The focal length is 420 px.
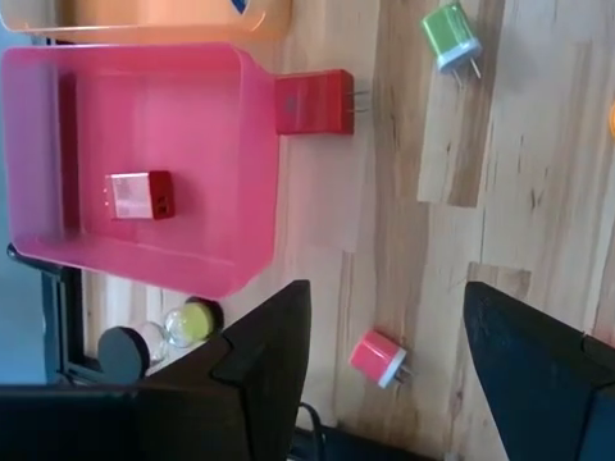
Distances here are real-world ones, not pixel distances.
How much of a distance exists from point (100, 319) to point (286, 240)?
25.5cm

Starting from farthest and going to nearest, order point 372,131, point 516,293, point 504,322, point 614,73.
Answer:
1. point 372,131
2. point 516,293
3. point 614,73
4. point 504,322

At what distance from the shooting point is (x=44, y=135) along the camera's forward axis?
43.5 centimetres

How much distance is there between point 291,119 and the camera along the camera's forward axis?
1.046 feet

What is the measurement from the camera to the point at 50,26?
0.414 meters

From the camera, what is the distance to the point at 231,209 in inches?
15.16

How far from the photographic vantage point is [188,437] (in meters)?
0.044

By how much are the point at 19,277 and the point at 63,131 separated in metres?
0.185

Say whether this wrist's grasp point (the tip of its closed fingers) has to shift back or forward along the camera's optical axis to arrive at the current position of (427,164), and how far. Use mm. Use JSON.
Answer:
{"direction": "forward", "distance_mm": 195}

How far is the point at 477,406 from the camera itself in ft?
1.014

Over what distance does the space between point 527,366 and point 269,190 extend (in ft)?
0.964

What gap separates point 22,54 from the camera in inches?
15.39

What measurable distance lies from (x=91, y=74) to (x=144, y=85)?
2.61 inches

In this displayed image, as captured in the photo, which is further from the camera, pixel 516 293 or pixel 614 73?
pixel 516 293

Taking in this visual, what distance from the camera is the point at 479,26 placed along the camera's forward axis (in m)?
0.275

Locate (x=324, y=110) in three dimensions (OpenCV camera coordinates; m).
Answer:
(0.013, -0.088, 0.306)

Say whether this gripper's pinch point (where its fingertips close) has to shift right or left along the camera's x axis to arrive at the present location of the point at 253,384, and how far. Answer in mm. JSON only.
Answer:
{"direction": "left", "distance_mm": 29}

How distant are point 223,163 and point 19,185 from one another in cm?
20.3

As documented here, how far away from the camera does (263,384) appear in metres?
0.067

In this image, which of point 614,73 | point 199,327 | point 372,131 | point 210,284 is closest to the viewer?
point 614,73

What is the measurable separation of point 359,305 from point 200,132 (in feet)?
0.693

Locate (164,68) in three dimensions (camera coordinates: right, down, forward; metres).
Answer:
(-0.128, -0.146, 0.387)

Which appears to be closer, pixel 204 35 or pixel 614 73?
pixel 614 73

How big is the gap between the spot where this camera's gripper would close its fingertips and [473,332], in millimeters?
23

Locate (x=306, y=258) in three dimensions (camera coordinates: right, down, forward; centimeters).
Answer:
(0.0, 2.4, 35.8)

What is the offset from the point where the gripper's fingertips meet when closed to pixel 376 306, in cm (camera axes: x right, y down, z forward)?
(3.6, 4.2, 22.8)
